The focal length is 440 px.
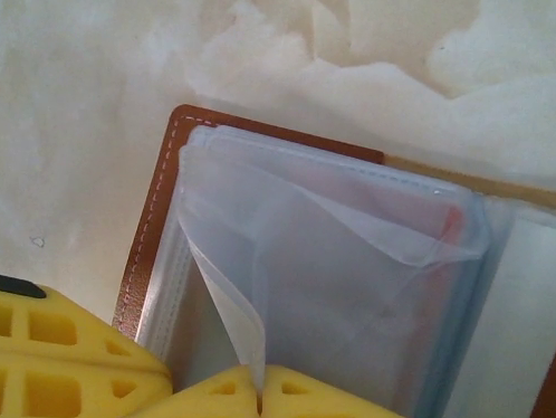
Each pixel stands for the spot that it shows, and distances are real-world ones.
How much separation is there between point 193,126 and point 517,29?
0.079m

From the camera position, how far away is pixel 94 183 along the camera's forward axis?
0.138 metres

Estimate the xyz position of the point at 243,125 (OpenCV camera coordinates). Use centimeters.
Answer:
(-0.9, -2.2, 11.7)

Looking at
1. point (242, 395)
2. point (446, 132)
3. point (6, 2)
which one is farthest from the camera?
point (6, 2)

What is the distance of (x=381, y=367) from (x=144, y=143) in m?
0.090

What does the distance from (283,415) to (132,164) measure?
0.090 meters

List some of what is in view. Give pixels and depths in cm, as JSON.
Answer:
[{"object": "red credit card", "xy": [449, 227], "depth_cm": 9.0}]

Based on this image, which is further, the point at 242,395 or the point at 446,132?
the point at 446,132

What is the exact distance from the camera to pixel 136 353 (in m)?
0.098

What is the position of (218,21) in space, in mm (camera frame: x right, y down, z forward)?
(-17, -52, 123)

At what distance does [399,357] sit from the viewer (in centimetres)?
9.2

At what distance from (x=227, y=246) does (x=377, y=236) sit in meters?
0.035

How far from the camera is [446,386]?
0.089m

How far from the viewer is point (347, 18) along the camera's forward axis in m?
0.108

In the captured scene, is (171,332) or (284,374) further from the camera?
(171,332)

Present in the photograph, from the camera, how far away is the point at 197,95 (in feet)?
0.408

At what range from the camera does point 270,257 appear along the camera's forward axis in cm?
10.2

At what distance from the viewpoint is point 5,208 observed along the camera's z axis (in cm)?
15.5
